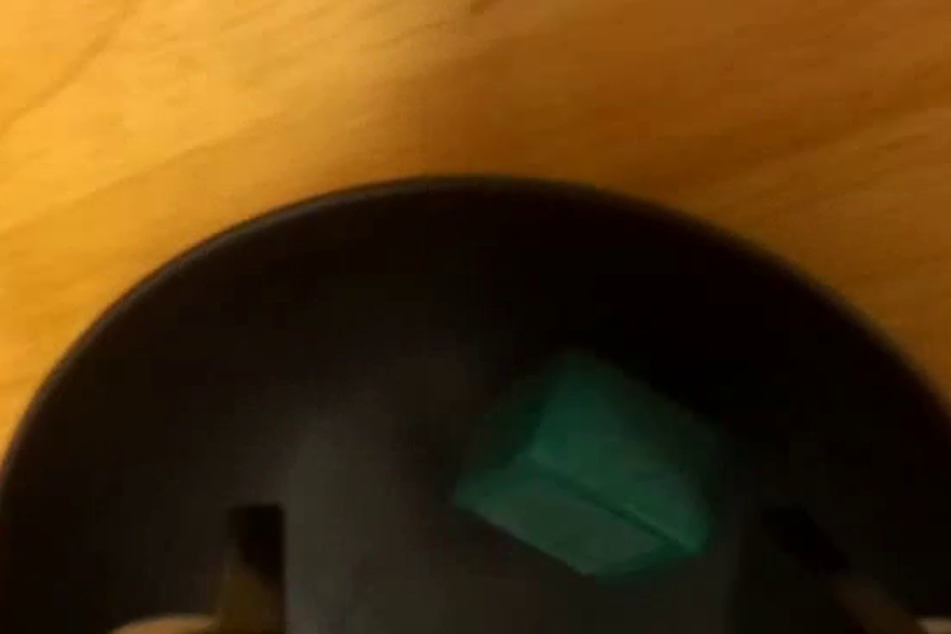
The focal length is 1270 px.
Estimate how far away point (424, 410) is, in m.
0.25
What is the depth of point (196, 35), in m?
0.25
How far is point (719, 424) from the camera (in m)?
0.22
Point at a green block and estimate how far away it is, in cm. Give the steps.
Pixel: (594, 462)
Endpoints: (494, 413), (710, 533)
Size in pixels = √((710 − 494)² + (533 − 413)²) = 247 px
Physical size ≈ 4.2 cm
Depth = focal length × physical size ÷ size in pixels = 1270 × 4.2 ÷ 247 = 21.6 cm
